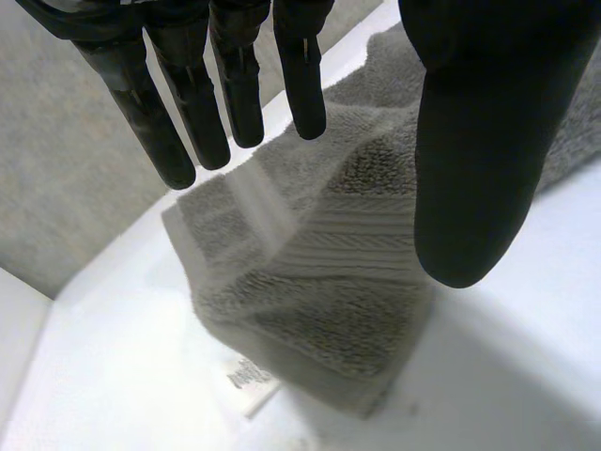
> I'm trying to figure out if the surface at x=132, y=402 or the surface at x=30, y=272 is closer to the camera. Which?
surface at x=132, y=402
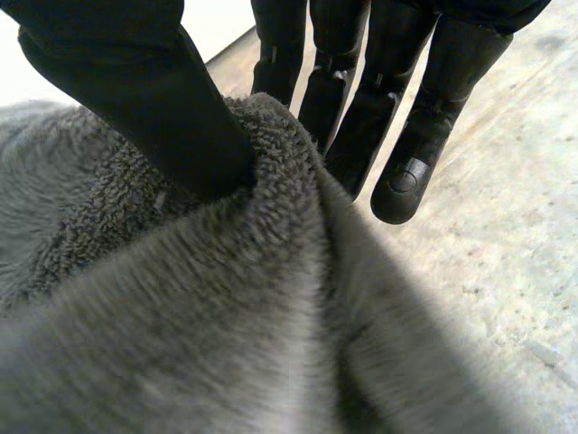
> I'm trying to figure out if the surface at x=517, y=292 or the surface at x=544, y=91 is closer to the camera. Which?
surface at x=517, y=292
